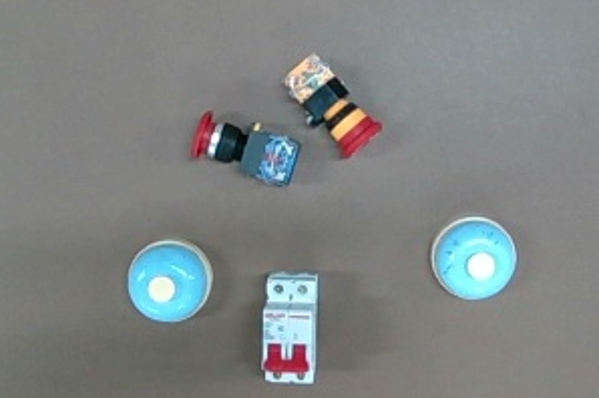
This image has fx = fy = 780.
> What is the real-world size of the white circuit breaker at pixel x=292, y=292 at its longest?
A) 3.6 cm B) 7.8 cm
B) 7.8 cm
> Judging by the image, how wide do you think the white circuit breaker at pixel x=292, y=292 is?
A) 1.9 cm B) 13.5 cm C) 7.0 cm D) 3.7 cm
D) 3.7 cm
> Need depth of the white circuit breaker at pixel x=292, y=292 from the camera.
A) 83.4 cm B) 56.7 cm C) 38.6 cm
B) 56.7 cm
